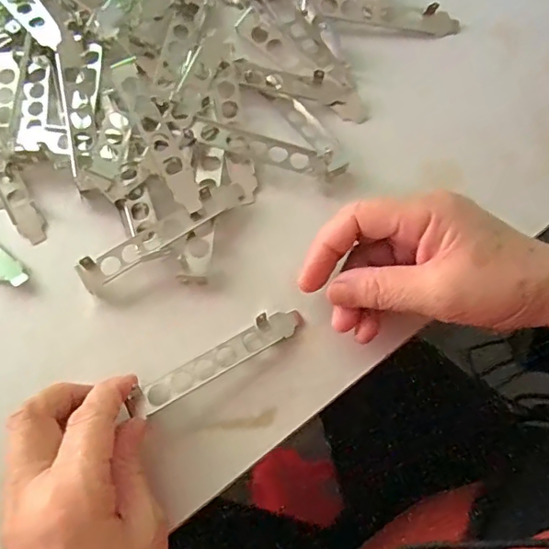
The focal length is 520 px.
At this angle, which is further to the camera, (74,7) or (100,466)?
(74,7)

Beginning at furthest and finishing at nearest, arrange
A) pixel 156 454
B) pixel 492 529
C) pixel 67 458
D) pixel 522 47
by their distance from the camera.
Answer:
pixel 522 47 → pixel 492 529 → pixel 156 454 → pixel 67 458

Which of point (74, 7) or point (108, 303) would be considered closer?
point (108, 303)

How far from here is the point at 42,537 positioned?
225mm

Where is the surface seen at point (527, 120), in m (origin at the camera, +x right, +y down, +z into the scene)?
(0.184, -0.112, 0.375)

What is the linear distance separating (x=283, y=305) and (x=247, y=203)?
0.077 meters

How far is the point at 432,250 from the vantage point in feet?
0.935

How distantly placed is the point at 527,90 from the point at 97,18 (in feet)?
1.039

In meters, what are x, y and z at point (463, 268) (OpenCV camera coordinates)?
(0.098, -0.003, 0.267)

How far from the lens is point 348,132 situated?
36.9 cm

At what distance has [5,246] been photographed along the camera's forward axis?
347 millimetres

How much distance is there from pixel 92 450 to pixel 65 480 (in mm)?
20

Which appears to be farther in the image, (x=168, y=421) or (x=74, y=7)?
(x=74, y=7)

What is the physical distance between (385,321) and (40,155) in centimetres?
26.5

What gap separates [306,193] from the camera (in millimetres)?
359

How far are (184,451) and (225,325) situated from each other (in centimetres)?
8.0

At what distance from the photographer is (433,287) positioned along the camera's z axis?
27.3 cm

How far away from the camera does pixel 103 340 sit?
33.0 centimetres

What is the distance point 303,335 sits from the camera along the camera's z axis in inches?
13.12

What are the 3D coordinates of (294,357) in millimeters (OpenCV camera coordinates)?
(13, 53, 330)

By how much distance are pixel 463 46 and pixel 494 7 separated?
3.9 centimetres

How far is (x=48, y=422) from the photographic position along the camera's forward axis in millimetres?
270

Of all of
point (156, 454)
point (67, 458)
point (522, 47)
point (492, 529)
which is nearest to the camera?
point (67, 458)
